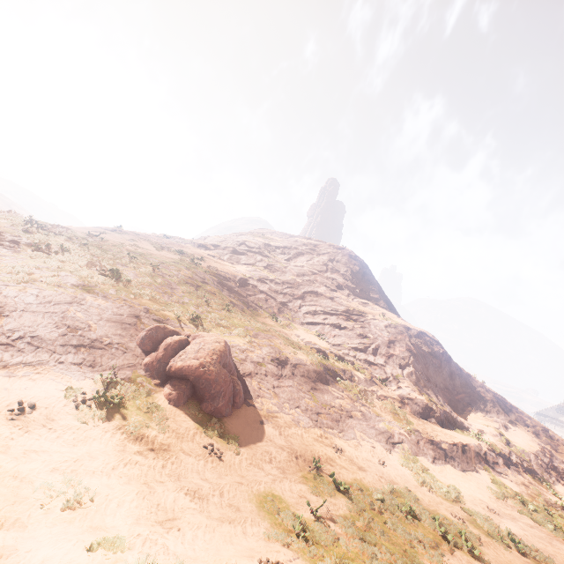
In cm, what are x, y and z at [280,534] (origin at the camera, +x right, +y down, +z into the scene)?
(-3, 657, 734)

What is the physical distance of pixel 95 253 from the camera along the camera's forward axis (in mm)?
19500

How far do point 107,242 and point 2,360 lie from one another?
14.6m

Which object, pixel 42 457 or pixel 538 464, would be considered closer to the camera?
pixel 42 457

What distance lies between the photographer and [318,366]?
64.8 ft

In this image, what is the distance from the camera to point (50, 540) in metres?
5.32

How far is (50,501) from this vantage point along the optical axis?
6.21m

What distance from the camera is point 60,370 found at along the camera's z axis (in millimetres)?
10656

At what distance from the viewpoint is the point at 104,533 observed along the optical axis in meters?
5.84

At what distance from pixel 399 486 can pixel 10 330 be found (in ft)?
58.4

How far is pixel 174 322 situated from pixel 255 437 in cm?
792

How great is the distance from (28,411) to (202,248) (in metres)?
30.7

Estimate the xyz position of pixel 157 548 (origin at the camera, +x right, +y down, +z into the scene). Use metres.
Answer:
(-2.57, 5.49, 5.81)

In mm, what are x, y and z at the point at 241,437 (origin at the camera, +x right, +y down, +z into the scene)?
(-1694, 6429, 11656)

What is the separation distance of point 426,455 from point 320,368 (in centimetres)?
809

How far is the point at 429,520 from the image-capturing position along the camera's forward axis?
11.1 metres

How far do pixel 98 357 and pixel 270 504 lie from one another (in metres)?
8.84

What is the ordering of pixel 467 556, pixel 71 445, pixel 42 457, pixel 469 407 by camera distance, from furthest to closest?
pixel 469 407, pixel 467 556, pixel 71 445, pixel 42 457

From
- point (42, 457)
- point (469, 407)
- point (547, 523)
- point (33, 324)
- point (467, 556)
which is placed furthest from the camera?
point (469, 407)

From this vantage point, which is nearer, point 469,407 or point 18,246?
point 18,246

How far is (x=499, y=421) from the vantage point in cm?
2989

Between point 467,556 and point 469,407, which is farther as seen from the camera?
point 469,407

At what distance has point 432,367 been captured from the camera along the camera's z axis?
103 ft
